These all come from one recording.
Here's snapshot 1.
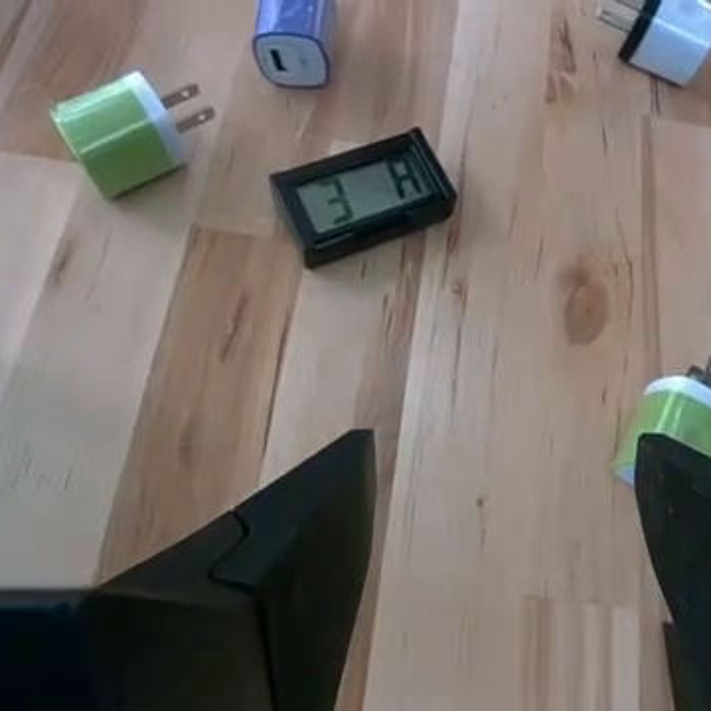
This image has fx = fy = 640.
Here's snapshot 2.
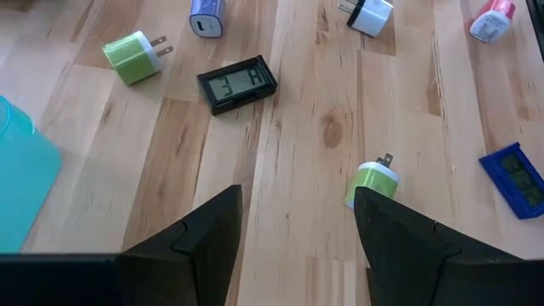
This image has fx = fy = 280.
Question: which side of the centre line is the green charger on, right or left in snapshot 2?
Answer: left

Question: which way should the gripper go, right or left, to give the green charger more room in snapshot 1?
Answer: right

